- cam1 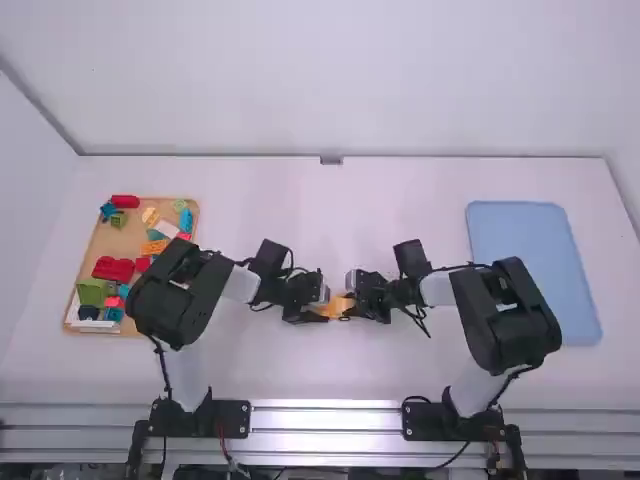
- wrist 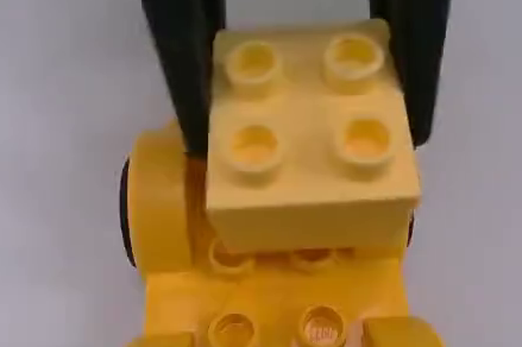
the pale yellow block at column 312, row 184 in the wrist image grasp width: 1.2 inches
